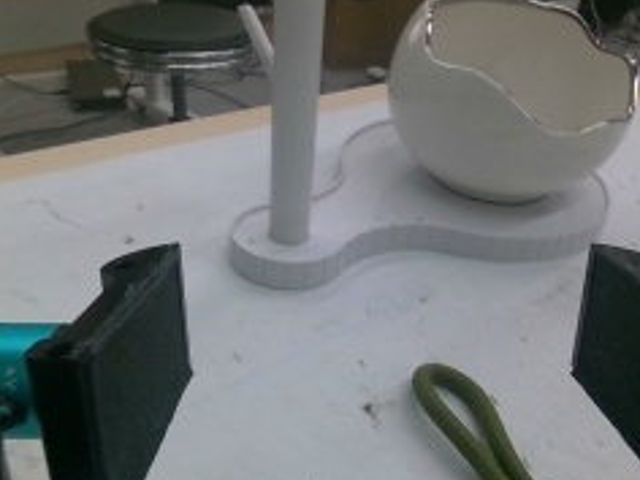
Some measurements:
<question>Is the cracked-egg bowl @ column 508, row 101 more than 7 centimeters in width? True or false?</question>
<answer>True</answer>
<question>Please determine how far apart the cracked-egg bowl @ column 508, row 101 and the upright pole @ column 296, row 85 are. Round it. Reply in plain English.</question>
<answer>The segment joining the cracked-egg bowl @ column 508, row 101 and the upright pole @ column 296, row 85 has a length of 10 centimeters.</answer>
